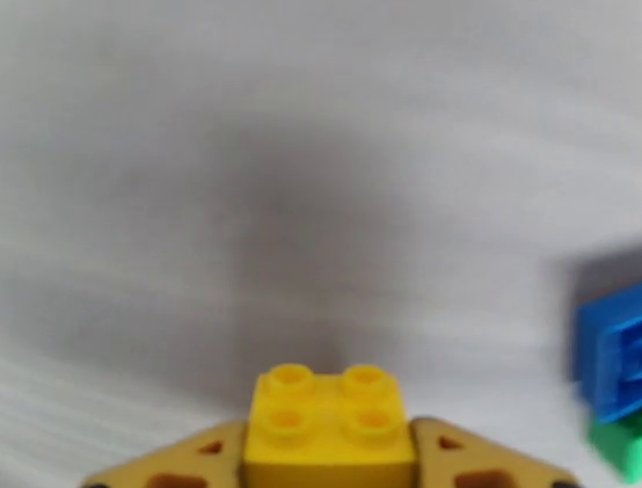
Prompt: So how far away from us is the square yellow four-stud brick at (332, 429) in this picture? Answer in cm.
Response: 8.2 cm

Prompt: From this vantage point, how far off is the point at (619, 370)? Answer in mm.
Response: 116 mm

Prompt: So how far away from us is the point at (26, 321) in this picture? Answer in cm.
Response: 12.1 cm

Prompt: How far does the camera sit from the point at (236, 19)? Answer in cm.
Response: 11.0 cm

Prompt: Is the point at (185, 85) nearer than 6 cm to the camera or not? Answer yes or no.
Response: no

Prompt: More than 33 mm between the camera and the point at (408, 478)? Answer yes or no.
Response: yes

